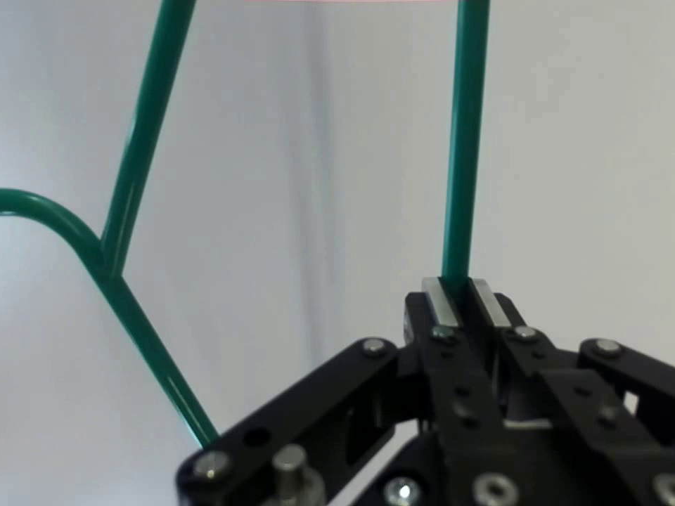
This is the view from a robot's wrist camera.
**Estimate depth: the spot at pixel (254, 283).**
Estimated at 33.4 centimetres.

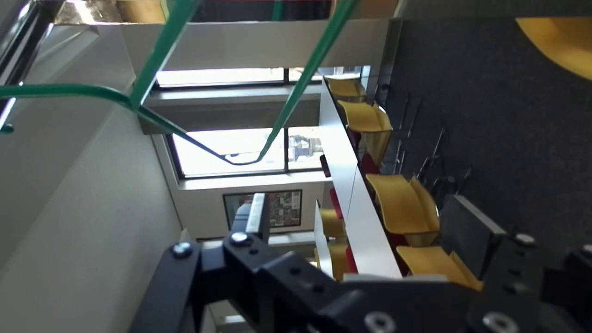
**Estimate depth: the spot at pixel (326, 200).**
Estimated at 459.3 centimetres.

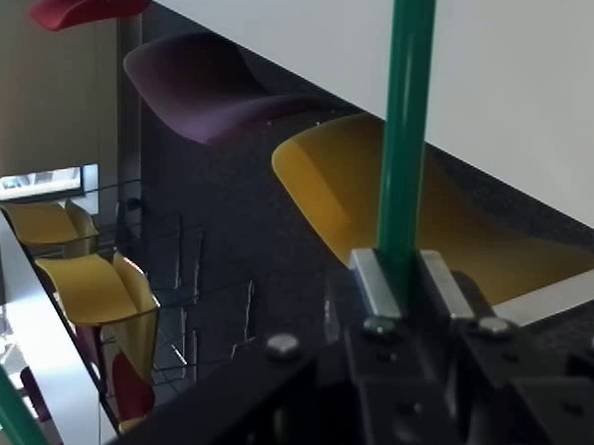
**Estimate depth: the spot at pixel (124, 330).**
Estimated at 261.7 centimetres.

